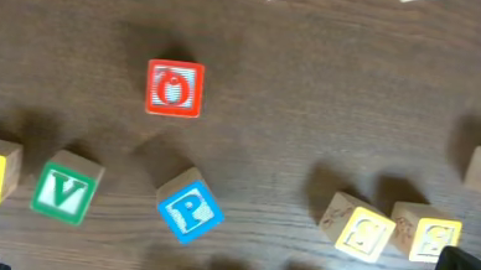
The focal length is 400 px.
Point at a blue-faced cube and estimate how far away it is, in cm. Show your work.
Pixel: (189, 207)
Edges: (164, 220), (210, 193)
Span in pixels = √((210 − 164)² + (220 − 193)²) = 53 px
True span ≈ 3.2 cm
Distance from the camera = focal length × true span / span in pixels = 400 × 3.2 / 53 = 24.2 cm
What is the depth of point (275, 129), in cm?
26.7
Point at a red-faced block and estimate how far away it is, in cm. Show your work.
Pixel: (175, 83)
Edges: (172, 116), (177, 61)
Span in pixels = √((177 − 172)² + (116 − 61)²) = 55 px
True span ≈ 3.0 cm
Distance from the camera = focal length × true span / span in pixels = 400 × 3.0 / 55 = 21.8 cm
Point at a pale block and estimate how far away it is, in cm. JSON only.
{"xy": [428, 229], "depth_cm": 26.0}
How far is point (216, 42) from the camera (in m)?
0.251
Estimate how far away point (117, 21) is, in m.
0.242
